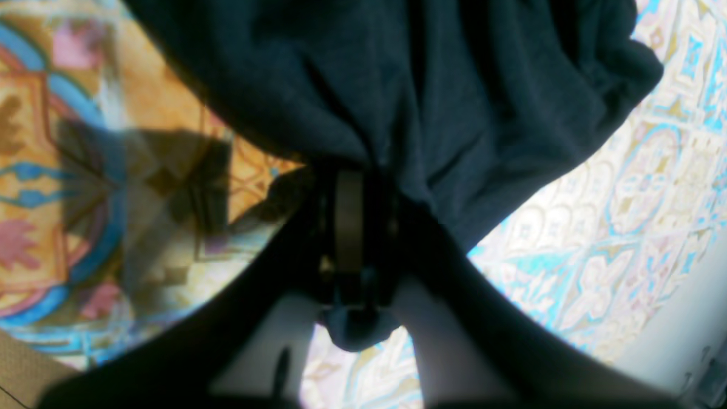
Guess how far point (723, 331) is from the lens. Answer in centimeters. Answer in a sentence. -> Seen from the camera, point (723, 331) lies at a depth of 63.2 cm.
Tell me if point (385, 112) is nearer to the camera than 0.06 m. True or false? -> false
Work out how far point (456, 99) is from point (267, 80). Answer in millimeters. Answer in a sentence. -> Point (267, 80) lies at a distance from point (456, 99) of about 71 mm.
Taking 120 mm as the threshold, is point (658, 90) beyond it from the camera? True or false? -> true
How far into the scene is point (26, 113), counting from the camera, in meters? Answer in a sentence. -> The camera sees point (26, 113) at a depth of 0.081 m.
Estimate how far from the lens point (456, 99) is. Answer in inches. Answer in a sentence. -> From the lens, point (456, 99) is about 5.0 in away.
